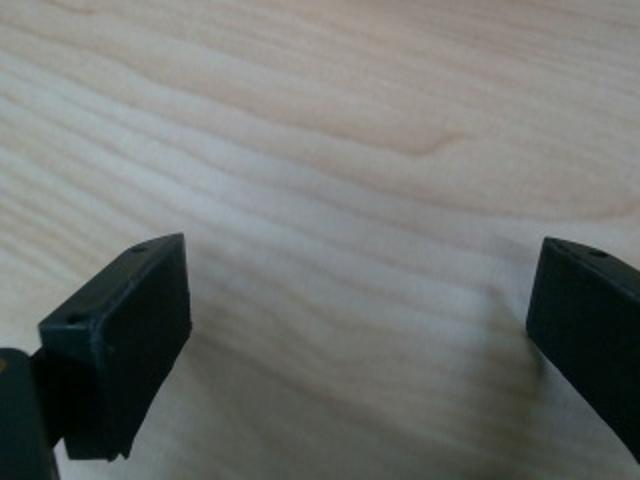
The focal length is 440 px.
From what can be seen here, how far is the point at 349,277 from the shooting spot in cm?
10.9

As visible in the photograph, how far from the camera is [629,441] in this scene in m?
0.07

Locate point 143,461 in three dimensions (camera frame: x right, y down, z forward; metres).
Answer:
(-0.038, 0.047, 0.092)

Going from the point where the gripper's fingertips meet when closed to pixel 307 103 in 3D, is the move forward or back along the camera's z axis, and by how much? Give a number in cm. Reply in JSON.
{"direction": "forward", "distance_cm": 2.0}

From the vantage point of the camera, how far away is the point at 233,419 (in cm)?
9.5

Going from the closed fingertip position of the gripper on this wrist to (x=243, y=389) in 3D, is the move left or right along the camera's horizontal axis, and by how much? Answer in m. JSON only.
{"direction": "left", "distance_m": 0.025}

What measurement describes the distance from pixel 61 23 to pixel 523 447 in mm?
189

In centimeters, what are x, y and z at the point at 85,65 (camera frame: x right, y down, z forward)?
(-7.7, -5.8, 14.1)

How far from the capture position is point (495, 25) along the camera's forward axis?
5.73 inches

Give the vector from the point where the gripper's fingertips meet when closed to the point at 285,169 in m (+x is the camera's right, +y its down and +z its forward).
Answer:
(-0.017, -0.026, 0.010)

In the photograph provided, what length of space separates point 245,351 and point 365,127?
0.07 meters

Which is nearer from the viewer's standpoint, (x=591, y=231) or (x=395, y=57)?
(x=591, y=231)

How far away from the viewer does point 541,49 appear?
5.54 inches

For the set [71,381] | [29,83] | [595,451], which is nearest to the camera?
[71,381]

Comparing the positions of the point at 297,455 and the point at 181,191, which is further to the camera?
the point at 181,191

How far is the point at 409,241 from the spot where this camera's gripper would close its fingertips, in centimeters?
1.7

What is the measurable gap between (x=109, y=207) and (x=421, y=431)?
0.10 m

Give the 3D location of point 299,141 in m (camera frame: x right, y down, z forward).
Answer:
(-0.006, -0.029, 0.127)

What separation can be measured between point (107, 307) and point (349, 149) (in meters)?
0.08

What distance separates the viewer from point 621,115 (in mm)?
129

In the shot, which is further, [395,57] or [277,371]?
[395,57]

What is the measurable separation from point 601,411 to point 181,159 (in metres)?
0.11

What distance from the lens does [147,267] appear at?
0.07 metres

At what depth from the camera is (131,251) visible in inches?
3.23

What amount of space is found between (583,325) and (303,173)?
76mm

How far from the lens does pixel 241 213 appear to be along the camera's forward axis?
117 millimetres

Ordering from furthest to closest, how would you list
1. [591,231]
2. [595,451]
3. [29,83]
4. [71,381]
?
[29,83] → [591,231] → [595,451] → [71,381]
